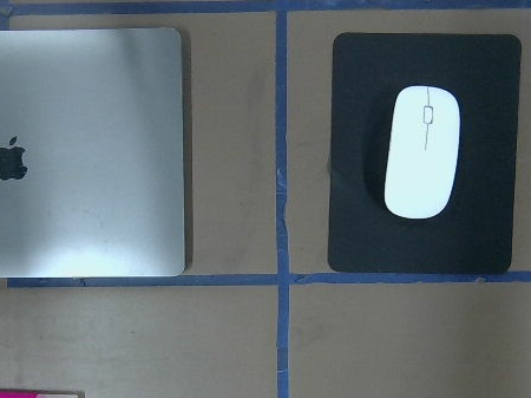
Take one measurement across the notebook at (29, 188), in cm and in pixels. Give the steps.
Actual size ≈ 21.5 cm
Edge pixels: (26, 31), (31, 278)
Size in pixels = √((31 - 26)² + (278 - 31)²) = 247 px
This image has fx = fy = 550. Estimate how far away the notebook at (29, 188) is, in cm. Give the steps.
Distance from the camera = focal length · actual size / size in pixels = 550 · 21.5 / 247 = 47.9 cm
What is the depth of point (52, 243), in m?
0.49
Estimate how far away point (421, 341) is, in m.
0.51
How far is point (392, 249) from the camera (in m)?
0.50
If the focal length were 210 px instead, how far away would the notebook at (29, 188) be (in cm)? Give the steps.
Distance from the camera = focal length · actual size / size in pixels = 210 · 21.5 / 247 = 18.3 cm
